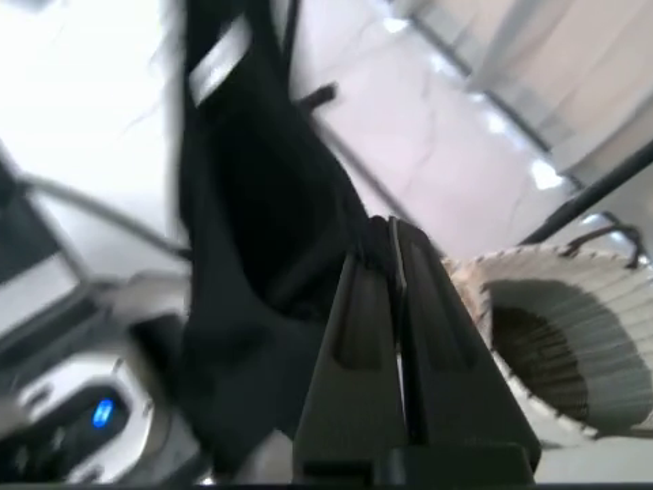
Check whether the spot at <350, 68> lies at a greater depth than the spot at <166, 241>. Write 1 for yes and 0 for no. Answer: 1
Am I right that the spot at <154, 230> is closer to the camera than the spot at <415, 79>, or not? Write 1 for yes and 0 for no. Answer: 1
how far away is the spot at <336, 135> from the camera in this shot Answer: ~1.33m
The spot at <482, 91> and the spot at <155, 183>: which one is nearer to the camera? Answer: The spot at <155, 183>
Give an estimate of the distance between the spot at <482, 91> and the spot at <350, 68>. Answer: ~0.46m
